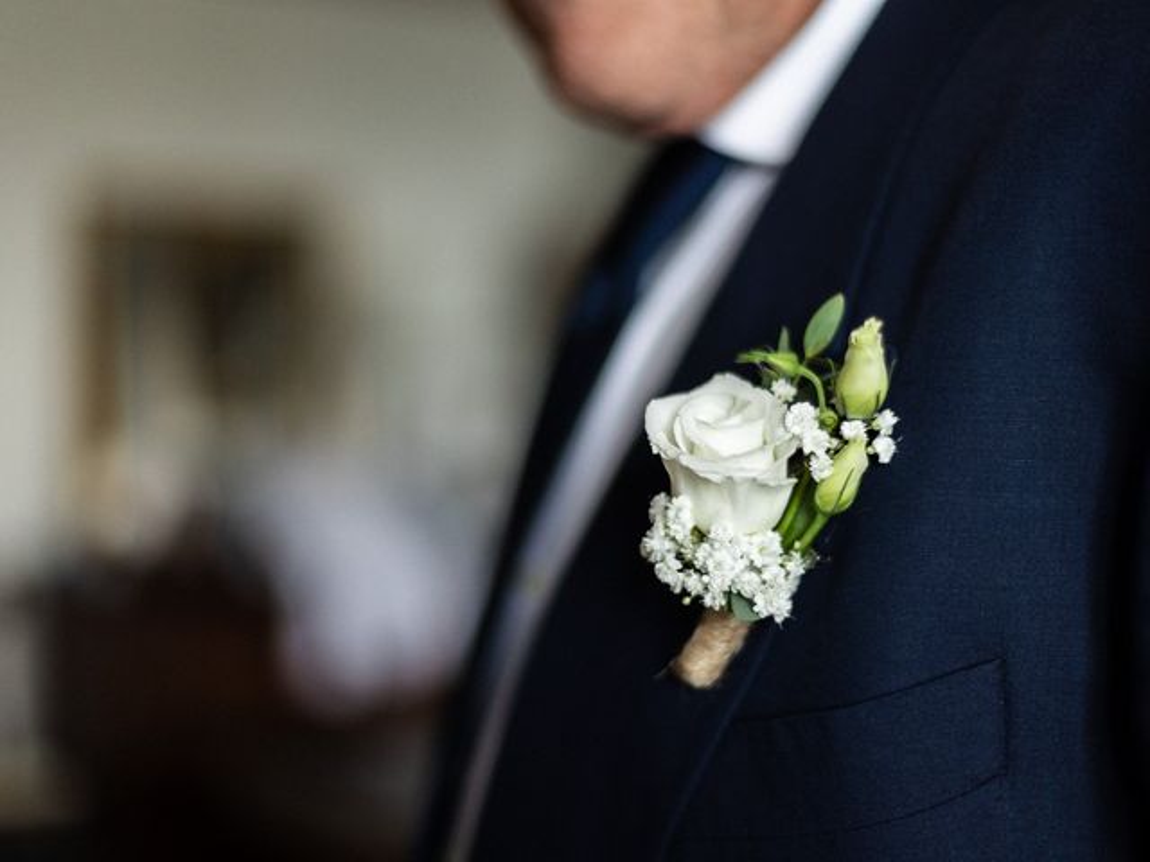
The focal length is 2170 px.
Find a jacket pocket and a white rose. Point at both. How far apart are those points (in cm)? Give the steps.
Jacket pocket: at (854, 760), depth ≈ 57.8 cm
White rose: at (725, 451), depth ≈ 56.5 cm
Offset in the image plane ≈ 9.0 cm
Depth offset = 57.8 − 56.5 = 1.3 cm
Distance = √(offset in the image plane² + depth offset²) = √(9.0² + 1.3²) = 9.1 cm
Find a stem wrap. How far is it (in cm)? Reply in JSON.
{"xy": [710, 649], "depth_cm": 60.2}
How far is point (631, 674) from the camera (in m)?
0.640
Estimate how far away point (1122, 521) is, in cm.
57.5
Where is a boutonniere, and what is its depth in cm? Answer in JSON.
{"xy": [762, 478], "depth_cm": 56.5}
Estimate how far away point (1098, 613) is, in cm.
57.9
